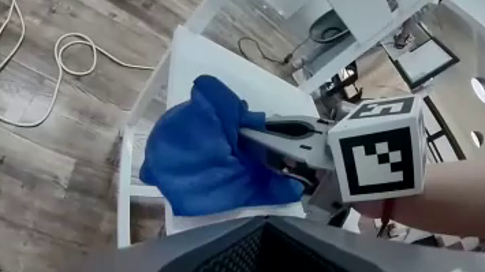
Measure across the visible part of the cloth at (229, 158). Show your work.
True size ≈ 14.0 cm
Edge pixels: (177, 215), (266, 118)
Apparent size = √((266 − 177)² + (215 − 118)²) = 132 px
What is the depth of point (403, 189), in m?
0.133
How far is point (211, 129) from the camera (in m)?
0.204
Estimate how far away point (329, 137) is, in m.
0.148
